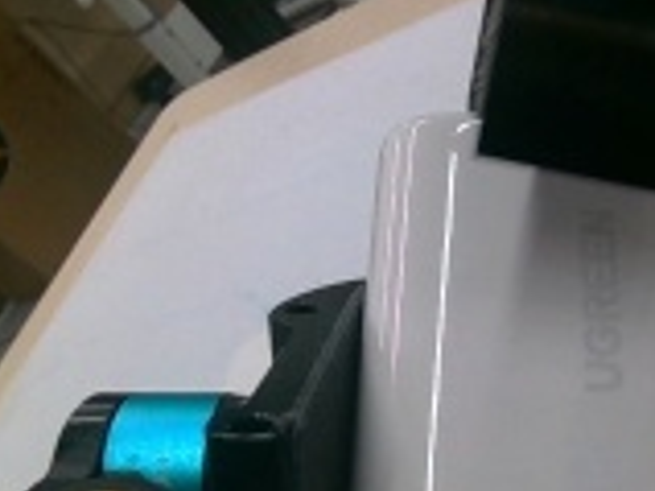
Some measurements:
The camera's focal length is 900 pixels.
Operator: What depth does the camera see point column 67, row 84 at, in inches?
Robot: 132.9 in
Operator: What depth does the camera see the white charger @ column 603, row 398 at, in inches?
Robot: 3.2 in
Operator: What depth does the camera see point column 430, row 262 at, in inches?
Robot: 3.6 in
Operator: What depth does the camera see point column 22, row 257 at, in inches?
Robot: 119.2 in
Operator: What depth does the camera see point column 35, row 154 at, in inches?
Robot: 124.7 in
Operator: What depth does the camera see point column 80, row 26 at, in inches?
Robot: 136.5 in
